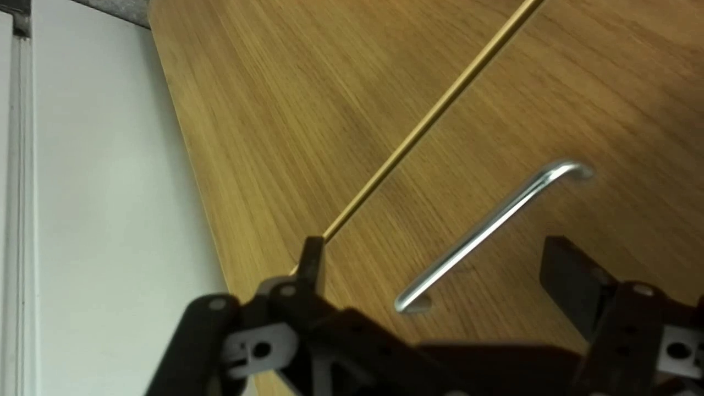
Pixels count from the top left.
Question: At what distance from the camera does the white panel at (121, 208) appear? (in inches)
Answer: 17.3 inches

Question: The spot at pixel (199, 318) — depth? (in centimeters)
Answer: 10.2 centimeters

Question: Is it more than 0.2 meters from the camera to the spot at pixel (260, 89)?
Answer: yes

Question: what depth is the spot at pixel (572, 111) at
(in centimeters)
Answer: 17.8 centimeters

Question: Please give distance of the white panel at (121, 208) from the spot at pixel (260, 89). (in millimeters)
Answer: 216 millimeters

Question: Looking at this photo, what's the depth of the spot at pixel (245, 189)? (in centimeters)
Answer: 35.6 centimeters

